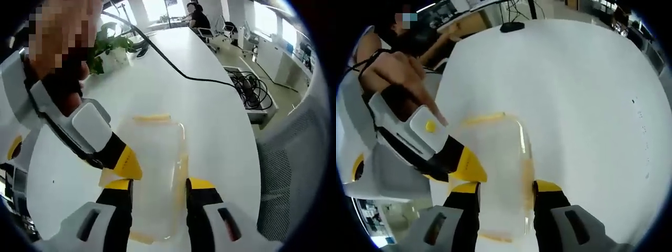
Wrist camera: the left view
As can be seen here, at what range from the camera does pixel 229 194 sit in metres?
0.148

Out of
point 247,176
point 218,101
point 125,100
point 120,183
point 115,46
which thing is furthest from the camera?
point 115,46

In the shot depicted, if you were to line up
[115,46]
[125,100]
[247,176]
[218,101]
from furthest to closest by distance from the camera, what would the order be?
1. [115,46]
2. [125,100]
3. [218,101]
4. [247,176]

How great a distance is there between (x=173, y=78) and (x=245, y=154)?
31.0 cm

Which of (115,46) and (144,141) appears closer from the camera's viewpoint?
(144,141)

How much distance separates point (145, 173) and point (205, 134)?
0.478 feet

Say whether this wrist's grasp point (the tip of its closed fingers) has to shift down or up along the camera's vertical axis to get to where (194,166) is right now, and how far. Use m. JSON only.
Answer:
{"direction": "down", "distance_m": 0.022}

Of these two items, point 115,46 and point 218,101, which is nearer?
point 218,101

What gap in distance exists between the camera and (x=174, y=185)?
181 mm

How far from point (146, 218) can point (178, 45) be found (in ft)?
2.611

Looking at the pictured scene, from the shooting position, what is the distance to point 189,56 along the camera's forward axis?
16.74 inches

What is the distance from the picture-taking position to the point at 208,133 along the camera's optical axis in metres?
0.221

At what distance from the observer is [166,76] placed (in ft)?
1.184

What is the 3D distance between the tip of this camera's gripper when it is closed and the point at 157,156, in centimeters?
9.6

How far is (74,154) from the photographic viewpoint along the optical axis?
0.872 ft

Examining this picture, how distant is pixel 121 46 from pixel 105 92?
0.855ft

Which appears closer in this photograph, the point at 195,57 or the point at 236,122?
the point at 236,122

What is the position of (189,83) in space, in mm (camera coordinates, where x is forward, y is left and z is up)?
(317, -74, 134)

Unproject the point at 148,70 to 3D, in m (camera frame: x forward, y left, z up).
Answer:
(0.414, 0.069, 0.235)

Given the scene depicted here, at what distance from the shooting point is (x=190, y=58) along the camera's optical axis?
40.7 centimetres

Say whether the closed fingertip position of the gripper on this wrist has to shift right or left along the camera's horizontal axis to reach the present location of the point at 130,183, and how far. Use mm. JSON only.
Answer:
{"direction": "left", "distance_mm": 32}

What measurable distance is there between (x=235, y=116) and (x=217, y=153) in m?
0.104

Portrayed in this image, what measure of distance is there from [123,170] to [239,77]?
24.17 inches

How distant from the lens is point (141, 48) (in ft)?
1.853

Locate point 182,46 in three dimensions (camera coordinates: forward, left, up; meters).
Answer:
(0.522, -0.099, 0.476)

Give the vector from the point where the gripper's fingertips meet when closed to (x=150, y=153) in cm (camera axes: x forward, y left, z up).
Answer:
(10.1, 2.9, -0.3)

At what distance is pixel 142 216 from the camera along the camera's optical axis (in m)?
0.156
